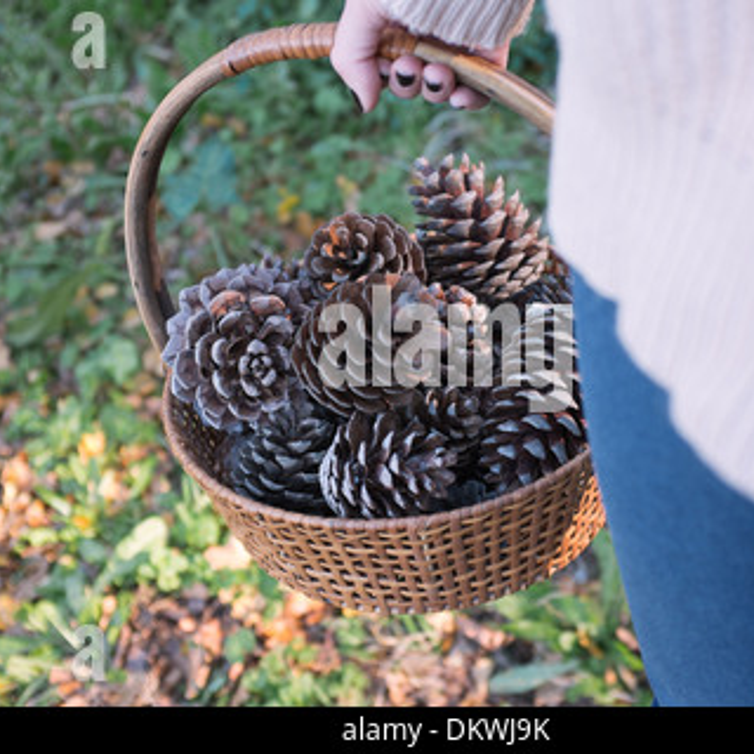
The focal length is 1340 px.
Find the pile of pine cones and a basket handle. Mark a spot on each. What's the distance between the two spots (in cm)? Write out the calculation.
Pile of pine cones: at (422, 397), depth ~ 84.2 cm
Basket handle: at (258, 57), depth ~ 79.9 cm
Gap in the image plane ~ 22.5 cm
Depth gap = 84.2 - 79.9 = 4.3 cm
Total distance = sqrt(gap in the image plane**2 + depth gap**2) = sqrt(22.5**2 + 4.3**2) = 22.9 cm
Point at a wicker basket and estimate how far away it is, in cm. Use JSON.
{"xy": [338, 543], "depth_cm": 80.1}
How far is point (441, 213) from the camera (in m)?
0.90
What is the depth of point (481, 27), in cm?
74.3
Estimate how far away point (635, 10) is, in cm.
56.7
